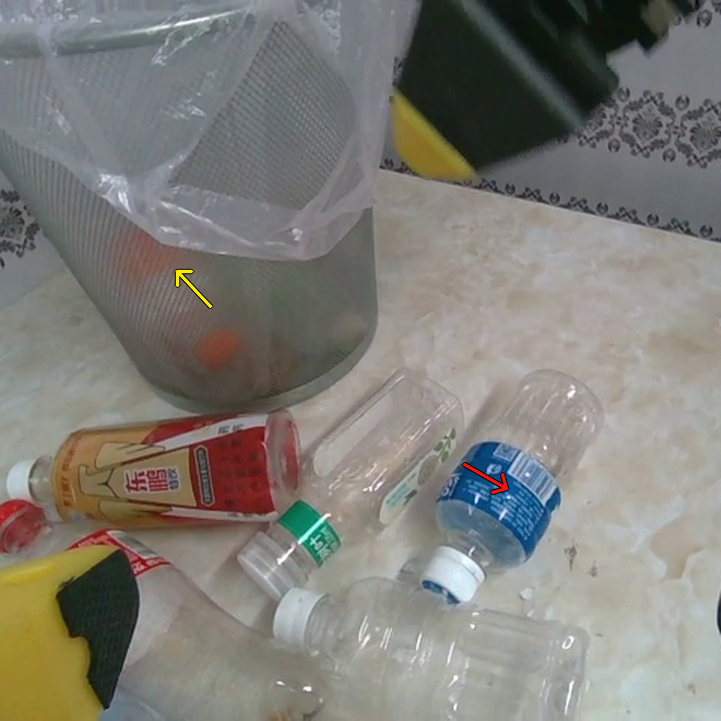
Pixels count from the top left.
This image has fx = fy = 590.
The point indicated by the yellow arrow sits thirty-one centimetres from the gripper's fingertips.
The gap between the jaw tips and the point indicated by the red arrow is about twenty-four centimetres.
